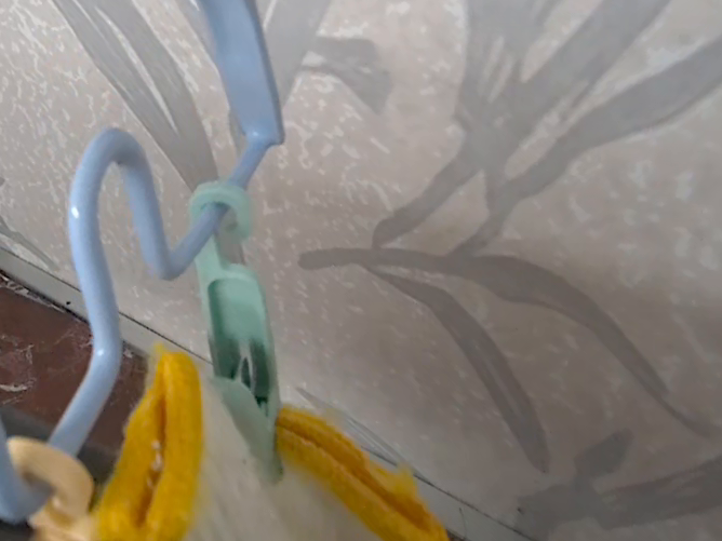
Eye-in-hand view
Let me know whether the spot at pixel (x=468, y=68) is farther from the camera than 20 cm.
Yes.
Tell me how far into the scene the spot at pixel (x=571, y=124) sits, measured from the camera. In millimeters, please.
344 mm.
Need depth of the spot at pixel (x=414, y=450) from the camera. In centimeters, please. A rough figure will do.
54 cm.
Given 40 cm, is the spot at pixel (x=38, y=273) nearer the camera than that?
No.
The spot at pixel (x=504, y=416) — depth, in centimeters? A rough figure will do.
48 cm.
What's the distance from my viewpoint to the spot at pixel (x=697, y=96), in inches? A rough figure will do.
12 in.
